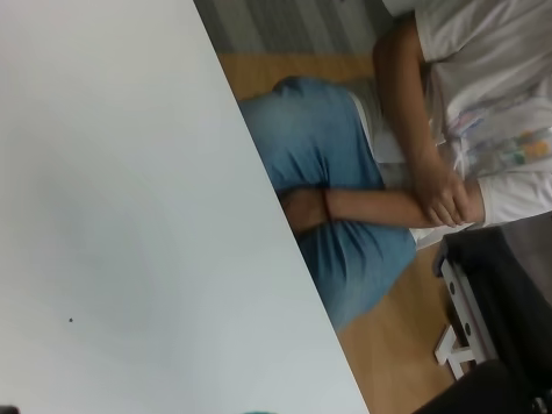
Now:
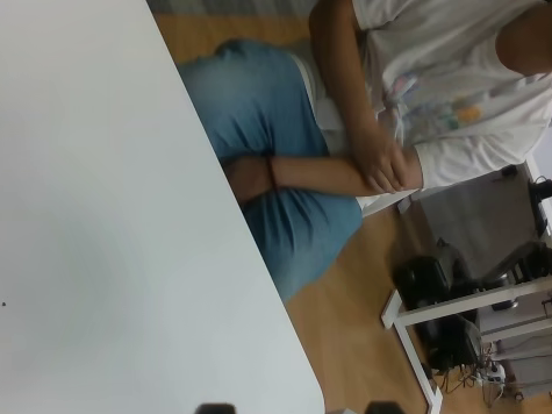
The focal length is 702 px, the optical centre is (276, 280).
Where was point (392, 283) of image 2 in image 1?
[446, 318]
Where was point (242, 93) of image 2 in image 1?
[302, 126]
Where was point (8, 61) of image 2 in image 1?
[89, 92]
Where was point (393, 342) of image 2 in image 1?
[446, 378]
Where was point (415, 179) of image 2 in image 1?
[477, 213]
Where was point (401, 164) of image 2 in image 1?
[463, 197]
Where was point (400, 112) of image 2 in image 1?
[463, 146]
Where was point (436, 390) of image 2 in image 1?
out of view
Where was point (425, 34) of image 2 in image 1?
[488, 68]
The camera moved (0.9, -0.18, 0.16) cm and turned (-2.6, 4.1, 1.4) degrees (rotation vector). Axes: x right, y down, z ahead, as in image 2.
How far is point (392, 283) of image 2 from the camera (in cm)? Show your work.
In image 1: (446, 318)
Lens distortion: small
Without the rotation = (446, 318) rotated by (2.6, -4.1, -1.4) degrees = (394, 282)
Disparity in x = 394 − 392 = 2 px, too small to triangulate
Depth ≈ 290.9 cm
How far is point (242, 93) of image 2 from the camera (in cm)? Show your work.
In image 1: (302, 126)
Lens distortion: small
Without the rotation = (302, 126) rotated by (2.6, -4.1, -1.4) degrees = (248, 92)
Disparity in x = 248 − 242 = 6 px, too small to triangulate
Depth ≈ 102.9 cm
